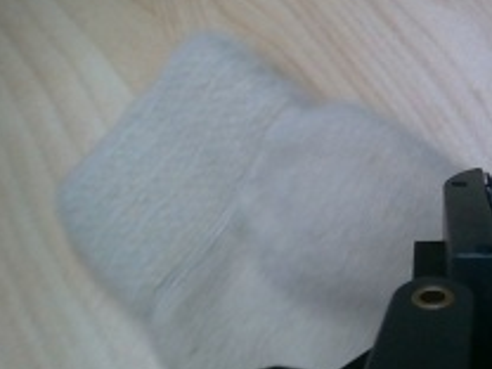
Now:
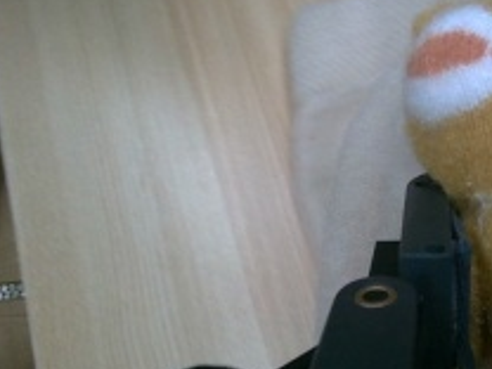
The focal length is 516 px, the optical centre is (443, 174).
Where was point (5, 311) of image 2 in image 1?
out of view
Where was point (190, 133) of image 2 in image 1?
out of view
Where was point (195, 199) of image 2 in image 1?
out of view
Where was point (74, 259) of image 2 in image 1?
out of view
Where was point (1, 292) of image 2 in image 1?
out of view
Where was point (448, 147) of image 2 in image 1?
moved
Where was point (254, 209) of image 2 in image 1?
out of view
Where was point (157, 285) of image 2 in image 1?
out of view
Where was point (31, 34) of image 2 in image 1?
out of view
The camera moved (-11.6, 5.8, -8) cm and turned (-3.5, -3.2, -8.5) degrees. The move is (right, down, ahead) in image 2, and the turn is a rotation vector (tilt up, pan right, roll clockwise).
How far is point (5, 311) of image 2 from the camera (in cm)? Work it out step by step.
Match in image 1: out of view, so can't triangulate
Estimated depth ≈ 20.9 cm
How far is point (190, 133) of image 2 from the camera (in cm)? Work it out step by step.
Match in image 1: out of view, so can't triangulate
Estimated depth ≈ 22.4 cm
